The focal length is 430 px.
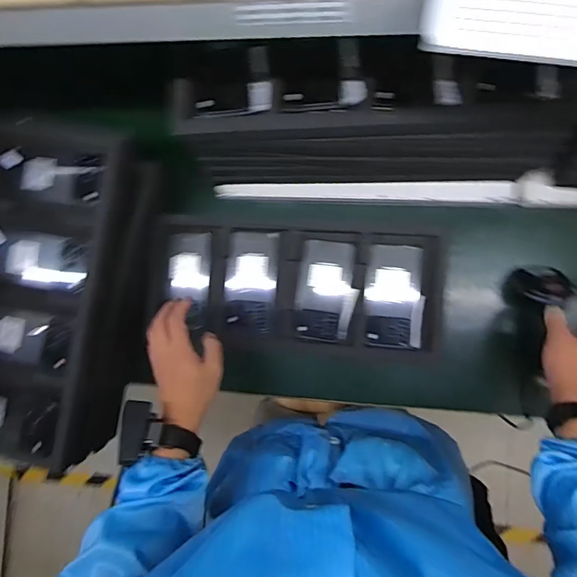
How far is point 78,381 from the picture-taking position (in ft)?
1.951

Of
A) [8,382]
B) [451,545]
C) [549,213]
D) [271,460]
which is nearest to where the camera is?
[451,545]

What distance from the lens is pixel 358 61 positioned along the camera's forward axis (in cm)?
51.3

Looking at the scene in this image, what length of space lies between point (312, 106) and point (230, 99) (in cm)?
9.9

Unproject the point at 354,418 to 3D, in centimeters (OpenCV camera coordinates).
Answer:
(11.2, 22.1, 73.2)

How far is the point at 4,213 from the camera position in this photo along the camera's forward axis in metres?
0.616

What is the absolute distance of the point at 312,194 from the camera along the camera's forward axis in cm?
69.4

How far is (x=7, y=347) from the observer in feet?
1.986

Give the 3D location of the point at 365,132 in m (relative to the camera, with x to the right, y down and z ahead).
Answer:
(0.092, -0.185, 0.510)

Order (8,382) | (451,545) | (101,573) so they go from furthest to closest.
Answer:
(8,382) > (101,573) > (451,545)

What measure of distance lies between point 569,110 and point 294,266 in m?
0.396

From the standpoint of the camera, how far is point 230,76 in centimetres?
50.4

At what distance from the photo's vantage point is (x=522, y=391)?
0.663 meters

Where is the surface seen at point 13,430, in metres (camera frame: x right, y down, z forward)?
(-0.397, 0.205, 0.621)

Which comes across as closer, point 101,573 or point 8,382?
point 101,573

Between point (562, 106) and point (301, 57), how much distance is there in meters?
0.302

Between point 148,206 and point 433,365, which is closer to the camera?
point 148,206

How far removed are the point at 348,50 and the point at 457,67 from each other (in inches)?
4.98

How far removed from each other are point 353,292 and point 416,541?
39.9 cm

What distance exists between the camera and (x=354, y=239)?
658 millimetres

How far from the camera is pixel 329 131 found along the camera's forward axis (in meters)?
0.508

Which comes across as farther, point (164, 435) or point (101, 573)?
point (164, 435)

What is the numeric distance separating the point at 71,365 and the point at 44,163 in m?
0.288
